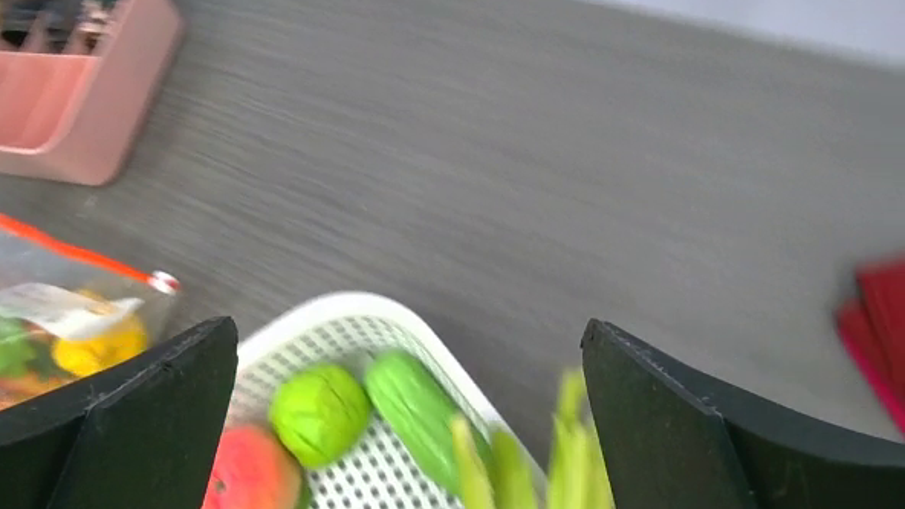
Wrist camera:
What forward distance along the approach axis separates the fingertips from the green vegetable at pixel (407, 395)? About 0.104 m.
